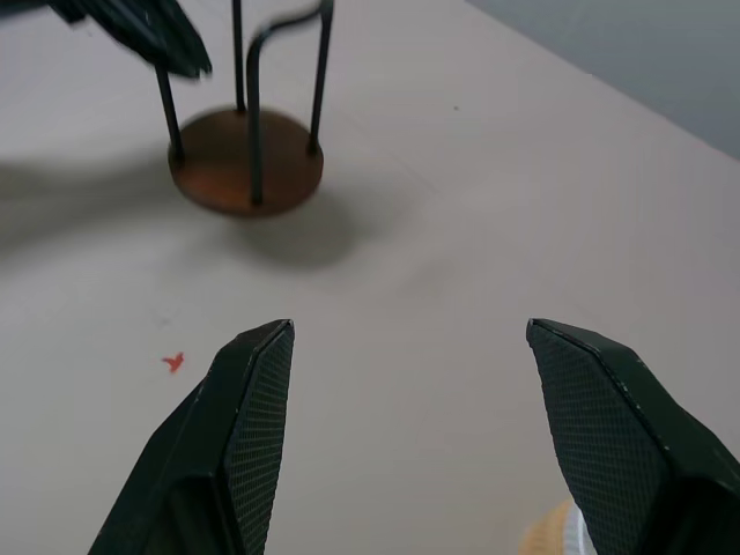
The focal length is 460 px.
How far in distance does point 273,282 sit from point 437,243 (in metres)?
0.136

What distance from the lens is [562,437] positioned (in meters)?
0.087

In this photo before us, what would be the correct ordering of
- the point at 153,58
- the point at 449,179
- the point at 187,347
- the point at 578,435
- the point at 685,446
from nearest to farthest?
the point at 685,446 < the point at 578,435 < the point at 153,58 < the point at 187,347 < the point at 449,179

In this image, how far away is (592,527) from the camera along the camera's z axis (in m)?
0.076

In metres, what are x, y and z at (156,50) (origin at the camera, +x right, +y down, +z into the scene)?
(-0.095, -0.105, 0.207)

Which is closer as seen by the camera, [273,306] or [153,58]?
[153,58]

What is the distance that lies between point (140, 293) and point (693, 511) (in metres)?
0.303

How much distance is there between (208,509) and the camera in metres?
0.060

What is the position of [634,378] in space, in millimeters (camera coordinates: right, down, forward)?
(42, 16, 71)

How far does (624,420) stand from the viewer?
67 millimetres

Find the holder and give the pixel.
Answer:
(244, 160)

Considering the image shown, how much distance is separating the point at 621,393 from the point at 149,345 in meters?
0.268

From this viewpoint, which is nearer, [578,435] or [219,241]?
[578,435]

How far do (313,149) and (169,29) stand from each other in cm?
15.2

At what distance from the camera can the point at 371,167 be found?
1.322 ft

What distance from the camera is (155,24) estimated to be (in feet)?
0.669

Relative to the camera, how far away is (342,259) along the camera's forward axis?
338mm

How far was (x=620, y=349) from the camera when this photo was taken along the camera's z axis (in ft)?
0.252
